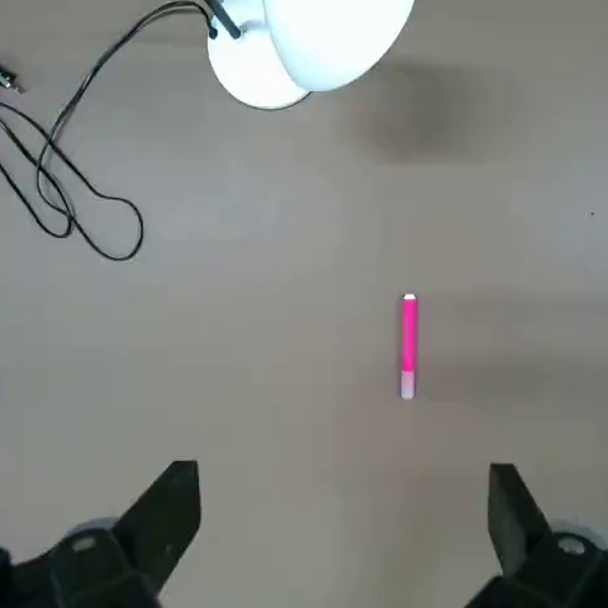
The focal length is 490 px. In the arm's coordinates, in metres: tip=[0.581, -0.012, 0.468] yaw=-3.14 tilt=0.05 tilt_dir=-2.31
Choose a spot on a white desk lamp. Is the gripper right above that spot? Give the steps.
White desk lamp: at (285, 50)
Going straight down, the gripper lands at: (360, 318)
Error right in the image ~ -0.047 m
Error up in the image ~ 0.213 m
Image right, in the arm's axes = (cos(yaw), sin(yaw)) = (cos(-3.14), sin(-3.14)) = (-1.000, -0.002)
Image up, in the arm's axes = (-sin(yaw), cos(yaw)) = (0.002, -1.000)
Move = error right * image right + error up * image up = -0.047 * (-1.000, -0.002) + 0.213 * (0.002, -1.000) = (0.047, -0.213) m
New position = tip + move = (0.581, -0.012) + (0.047, -0.213) = (0.628, -0.225) m
Length of the move = sqrt(0.047**2 + (-0.213)**2) = 0.218 m
Lined up (within 0.02 m)? 0.218 >= 0.02, so no
